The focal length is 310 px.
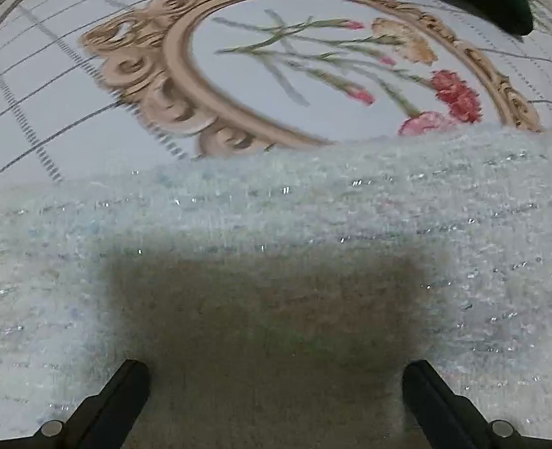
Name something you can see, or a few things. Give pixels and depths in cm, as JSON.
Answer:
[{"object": "bed cover", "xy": [79, 94], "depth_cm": 16.9}, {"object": "fuzzy white sweater", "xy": [272, 231], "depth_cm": 13.7}]

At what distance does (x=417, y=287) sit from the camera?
0.429 ft

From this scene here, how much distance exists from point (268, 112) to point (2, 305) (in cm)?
17.6

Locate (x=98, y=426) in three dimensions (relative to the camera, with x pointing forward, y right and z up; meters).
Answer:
(0.061, -0.048, -0.052)

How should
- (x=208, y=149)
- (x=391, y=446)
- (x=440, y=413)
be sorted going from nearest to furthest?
(x=440, y=413), (x=391, y=446), (x=208, y=149)

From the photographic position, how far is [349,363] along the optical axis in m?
0.12

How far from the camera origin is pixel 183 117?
0.17m

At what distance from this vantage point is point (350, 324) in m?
0.13

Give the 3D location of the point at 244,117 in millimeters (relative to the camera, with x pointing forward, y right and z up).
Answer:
(168, -17, 60)

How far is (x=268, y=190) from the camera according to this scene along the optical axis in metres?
0.15

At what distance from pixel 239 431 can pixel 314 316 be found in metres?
0.06

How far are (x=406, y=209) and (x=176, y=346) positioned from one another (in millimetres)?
122

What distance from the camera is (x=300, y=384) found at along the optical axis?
0.12 metres

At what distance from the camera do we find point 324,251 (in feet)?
0.44

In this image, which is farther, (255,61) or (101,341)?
(255,61)

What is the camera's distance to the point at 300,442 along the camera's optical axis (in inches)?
4.24

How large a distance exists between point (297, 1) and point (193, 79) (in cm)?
11.4

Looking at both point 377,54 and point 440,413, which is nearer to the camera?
point 440,413
